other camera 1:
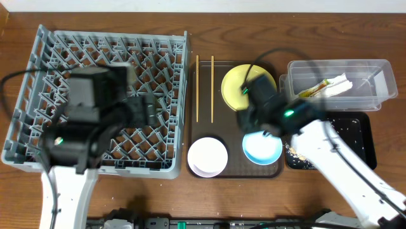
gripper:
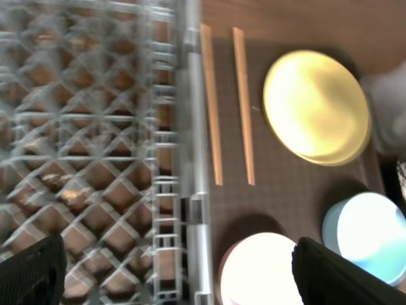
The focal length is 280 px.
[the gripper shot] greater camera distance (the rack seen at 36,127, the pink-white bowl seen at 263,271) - the pink-white bowl
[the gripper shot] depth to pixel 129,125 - 35.7 cm
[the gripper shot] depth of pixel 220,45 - 43.6 cm
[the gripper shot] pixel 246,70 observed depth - 44.0 cm
